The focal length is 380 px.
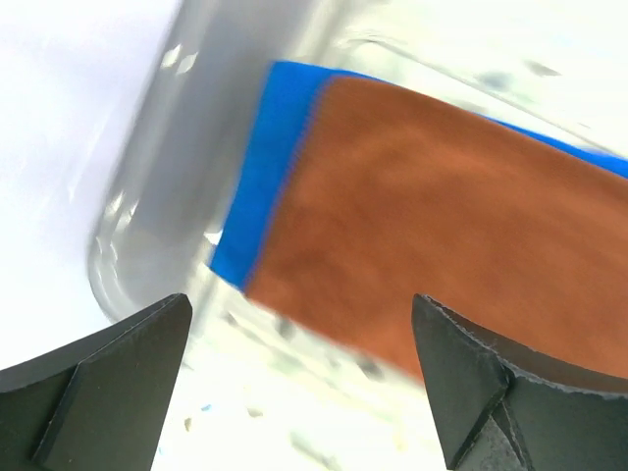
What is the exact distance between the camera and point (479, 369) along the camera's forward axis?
88 millimetres

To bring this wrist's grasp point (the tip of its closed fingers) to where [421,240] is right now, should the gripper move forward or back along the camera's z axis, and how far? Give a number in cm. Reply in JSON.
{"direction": "forward", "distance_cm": 9.7}

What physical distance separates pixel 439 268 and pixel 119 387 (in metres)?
0.198

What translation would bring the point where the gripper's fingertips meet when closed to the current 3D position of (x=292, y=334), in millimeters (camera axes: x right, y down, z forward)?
(-14, 53, 162)

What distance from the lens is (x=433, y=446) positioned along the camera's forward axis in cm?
29.4

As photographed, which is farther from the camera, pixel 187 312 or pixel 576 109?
pixel 576 109

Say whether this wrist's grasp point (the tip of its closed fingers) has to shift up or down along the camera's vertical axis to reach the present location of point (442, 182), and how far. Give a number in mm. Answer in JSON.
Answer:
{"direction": "up", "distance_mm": 60}

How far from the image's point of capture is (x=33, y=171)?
0.350 meters

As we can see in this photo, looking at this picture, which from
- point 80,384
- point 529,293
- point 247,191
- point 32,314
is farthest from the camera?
point 32,314

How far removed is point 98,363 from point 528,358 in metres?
0.097

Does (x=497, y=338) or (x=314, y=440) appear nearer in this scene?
(x=497, y=338)

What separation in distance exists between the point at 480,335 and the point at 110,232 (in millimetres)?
230

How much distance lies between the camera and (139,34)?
30.8cm

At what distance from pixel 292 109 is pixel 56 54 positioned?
0.768ft

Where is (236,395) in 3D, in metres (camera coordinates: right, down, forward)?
(-0.072, 0.136, 0.330)

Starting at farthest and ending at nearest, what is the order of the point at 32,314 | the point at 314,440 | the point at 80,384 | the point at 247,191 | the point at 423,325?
the point at 32,314 > the point at 314,440 > the point at 247,191 > the point at 423,325 > the point at 80,384

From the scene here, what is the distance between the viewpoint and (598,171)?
0.722 feet

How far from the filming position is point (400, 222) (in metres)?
0.247

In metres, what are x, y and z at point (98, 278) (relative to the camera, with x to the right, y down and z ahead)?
(-0.142, 0.025, 0.242)

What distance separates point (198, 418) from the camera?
13.42 inches

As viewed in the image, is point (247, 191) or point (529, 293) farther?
point (247, 191)

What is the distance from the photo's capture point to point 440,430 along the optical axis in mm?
115

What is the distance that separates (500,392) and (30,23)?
0.444 metres

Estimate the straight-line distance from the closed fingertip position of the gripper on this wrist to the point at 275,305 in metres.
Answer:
0.126

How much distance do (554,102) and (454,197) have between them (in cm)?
9.5

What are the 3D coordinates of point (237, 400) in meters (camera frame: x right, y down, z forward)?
(-0.071, 0.140, 0.330)

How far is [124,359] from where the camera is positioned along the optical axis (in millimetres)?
97
